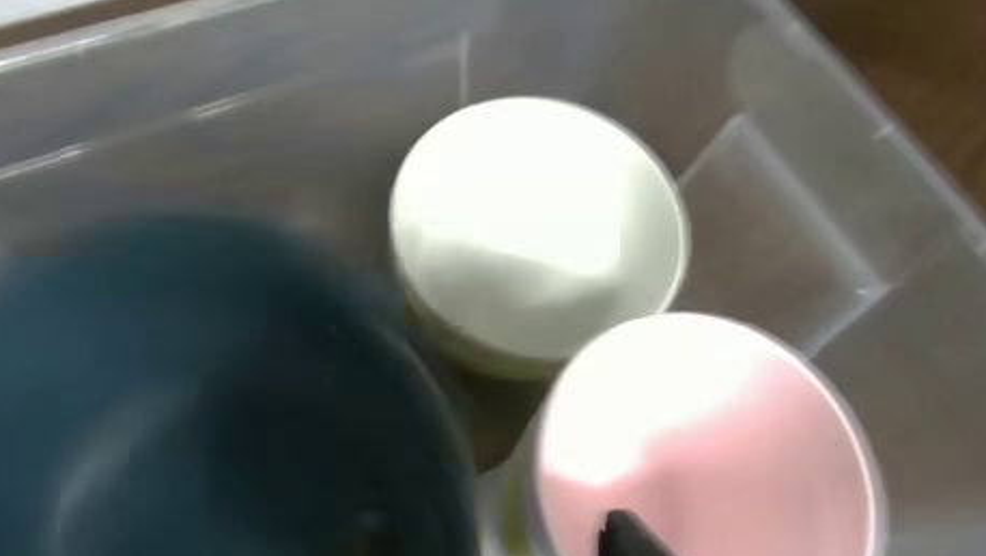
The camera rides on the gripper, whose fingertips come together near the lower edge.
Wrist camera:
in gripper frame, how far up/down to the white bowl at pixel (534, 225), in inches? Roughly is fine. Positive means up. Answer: -1
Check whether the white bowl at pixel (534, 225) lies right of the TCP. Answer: Yes
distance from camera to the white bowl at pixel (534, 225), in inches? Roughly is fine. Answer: 11
